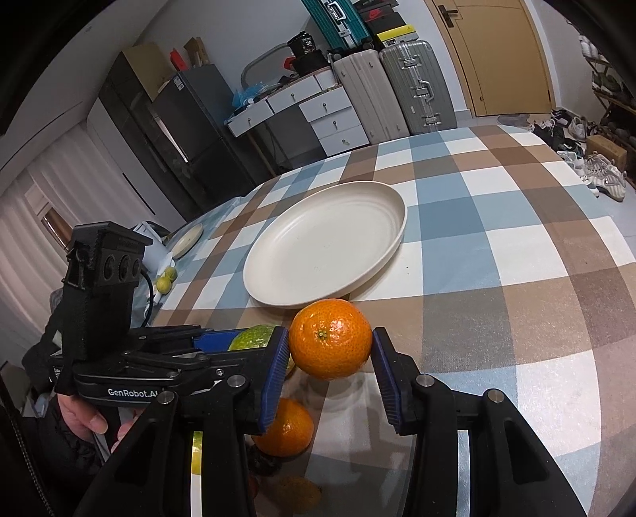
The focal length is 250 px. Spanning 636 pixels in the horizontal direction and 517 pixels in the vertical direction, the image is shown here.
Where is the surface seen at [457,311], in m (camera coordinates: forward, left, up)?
(0.162, -0.095, -0.027)

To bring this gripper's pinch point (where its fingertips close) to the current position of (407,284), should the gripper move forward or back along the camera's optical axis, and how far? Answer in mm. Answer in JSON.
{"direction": "forward", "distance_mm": 70}

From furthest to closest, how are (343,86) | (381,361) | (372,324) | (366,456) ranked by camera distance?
(343,86)
(372,324)
(366,456)
(381,361)

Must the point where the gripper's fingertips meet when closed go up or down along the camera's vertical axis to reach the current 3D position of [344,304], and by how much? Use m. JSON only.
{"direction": "up", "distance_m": 0.022}

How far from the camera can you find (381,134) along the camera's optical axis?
1.494 metres

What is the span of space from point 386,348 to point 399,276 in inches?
4.72

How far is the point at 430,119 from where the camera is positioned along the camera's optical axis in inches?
50.79

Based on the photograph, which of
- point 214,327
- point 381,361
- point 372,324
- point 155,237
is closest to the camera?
point 381,361

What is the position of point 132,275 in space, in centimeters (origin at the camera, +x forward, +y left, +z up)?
(15.3, 16.2, 0.0)

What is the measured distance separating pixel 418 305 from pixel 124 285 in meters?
0.231

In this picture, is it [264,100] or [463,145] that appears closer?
[463,145]

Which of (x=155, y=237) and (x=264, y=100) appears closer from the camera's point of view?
(x=155, y=237)

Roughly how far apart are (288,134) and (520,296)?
7.866ft

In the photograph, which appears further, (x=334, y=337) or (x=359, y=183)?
(x=359, y=183)

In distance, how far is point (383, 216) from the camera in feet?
0.878

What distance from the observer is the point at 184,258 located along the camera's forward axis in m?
0.805

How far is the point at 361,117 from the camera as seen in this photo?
1.429m

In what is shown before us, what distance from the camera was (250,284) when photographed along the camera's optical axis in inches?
10.18

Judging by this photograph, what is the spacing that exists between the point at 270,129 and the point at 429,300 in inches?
94.09

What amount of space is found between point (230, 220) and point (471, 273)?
51.7 centimetres

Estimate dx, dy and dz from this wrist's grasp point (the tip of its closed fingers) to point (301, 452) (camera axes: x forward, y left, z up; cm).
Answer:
(0.8, 2.0, -8.8)

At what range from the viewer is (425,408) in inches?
2.58

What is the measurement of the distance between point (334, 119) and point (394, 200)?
1.598 meters

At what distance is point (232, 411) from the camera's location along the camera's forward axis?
6.2 centimetres

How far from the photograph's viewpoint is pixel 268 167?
2.075 metres

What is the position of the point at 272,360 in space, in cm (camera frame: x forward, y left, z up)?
(9.2, 2.3, -3.4)

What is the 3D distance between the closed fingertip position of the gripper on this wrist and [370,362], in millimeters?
54
